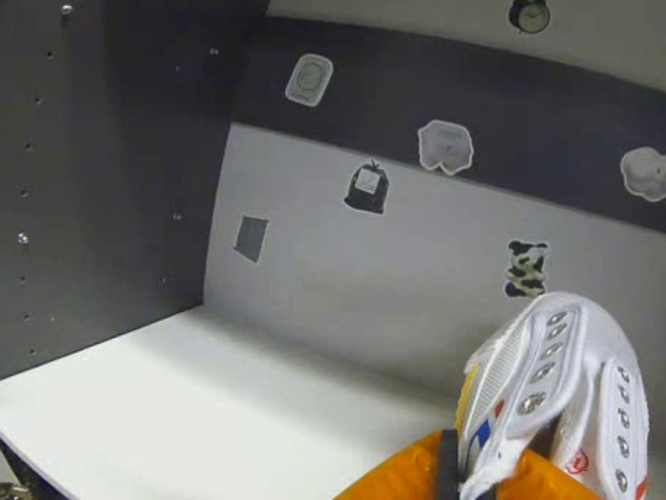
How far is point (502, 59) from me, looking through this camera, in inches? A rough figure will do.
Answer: around 12 in
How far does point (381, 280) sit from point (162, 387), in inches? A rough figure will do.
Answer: around 8 in
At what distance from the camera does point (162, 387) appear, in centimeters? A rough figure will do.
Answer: around 32 cm
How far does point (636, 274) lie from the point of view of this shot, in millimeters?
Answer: around 292 mm
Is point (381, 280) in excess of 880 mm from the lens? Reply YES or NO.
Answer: NO
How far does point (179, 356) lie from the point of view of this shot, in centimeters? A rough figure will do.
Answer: around 37 cm
